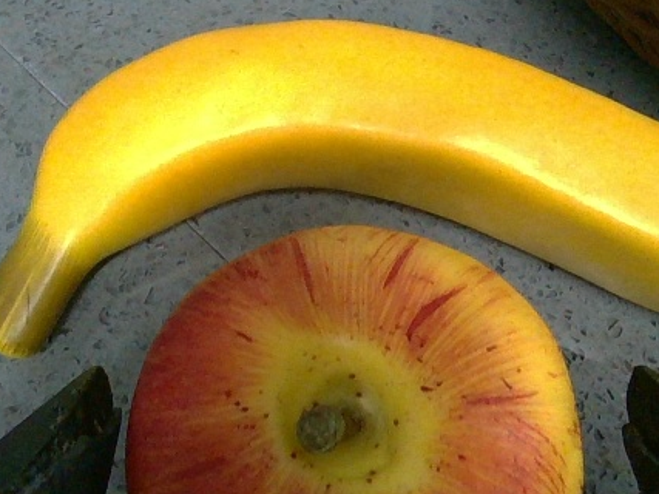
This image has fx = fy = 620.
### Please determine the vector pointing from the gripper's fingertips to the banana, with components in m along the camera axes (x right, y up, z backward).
[0.024, 0.047, -0.035]

